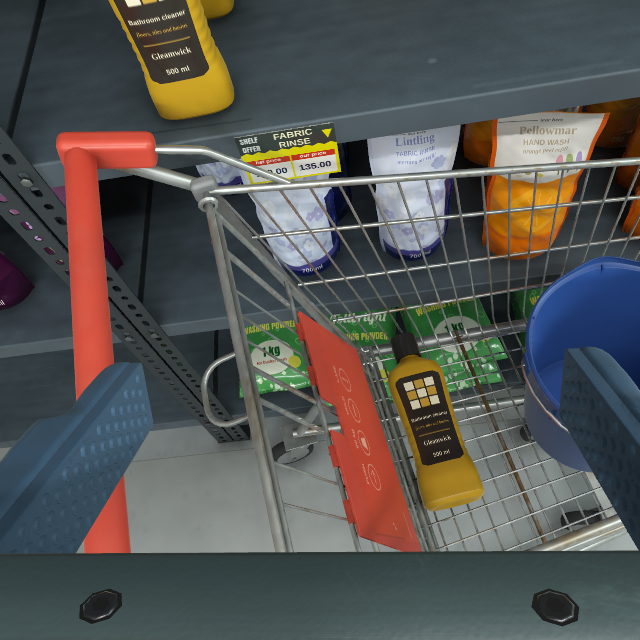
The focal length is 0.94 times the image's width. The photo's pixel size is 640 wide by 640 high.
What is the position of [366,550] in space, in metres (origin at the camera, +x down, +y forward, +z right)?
(0.484, 1.264, 0.098)

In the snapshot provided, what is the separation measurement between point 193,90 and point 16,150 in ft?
0.608

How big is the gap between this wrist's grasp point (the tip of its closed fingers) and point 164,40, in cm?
47.6

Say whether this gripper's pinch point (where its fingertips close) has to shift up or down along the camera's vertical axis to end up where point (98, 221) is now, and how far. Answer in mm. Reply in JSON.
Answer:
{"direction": "up", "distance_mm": 99}

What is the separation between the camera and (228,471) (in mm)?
1386

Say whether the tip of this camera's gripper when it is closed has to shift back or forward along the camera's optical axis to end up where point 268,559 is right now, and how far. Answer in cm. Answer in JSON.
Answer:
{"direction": "back", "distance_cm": 8.9}

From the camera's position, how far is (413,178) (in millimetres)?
619

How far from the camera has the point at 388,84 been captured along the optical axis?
0.599 meters

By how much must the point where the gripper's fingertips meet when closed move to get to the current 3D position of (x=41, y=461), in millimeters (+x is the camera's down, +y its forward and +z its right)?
(10, -43, -63)

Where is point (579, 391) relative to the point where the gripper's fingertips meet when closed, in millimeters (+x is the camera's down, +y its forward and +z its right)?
(-1, -20, 54)

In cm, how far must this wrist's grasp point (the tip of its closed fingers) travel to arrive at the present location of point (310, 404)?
111.5

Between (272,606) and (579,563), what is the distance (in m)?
0.036

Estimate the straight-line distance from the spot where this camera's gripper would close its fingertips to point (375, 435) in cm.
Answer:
58.1

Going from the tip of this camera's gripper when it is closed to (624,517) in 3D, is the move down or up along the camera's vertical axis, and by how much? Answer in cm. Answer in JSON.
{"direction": "down", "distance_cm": 2.1}

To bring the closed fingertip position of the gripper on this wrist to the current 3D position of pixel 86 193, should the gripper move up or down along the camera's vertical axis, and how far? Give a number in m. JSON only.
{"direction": "up", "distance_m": 0.124}

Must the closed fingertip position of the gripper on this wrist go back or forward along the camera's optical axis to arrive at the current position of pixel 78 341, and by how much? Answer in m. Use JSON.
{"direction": "forward", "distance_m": 0.268}

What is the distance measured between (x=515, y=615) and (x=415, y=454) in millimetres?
756

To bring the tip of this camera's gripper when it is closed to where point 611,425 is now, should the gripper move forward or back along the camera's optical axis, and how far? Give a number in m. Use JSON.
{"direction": "back", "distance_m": 0.039}

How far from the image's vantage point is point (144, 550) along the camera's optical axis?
1327 millimetres

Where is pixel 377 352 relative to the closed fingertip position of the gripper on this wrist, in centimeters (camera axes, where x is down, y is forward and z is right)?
(3.2, 77.1, 8.1)
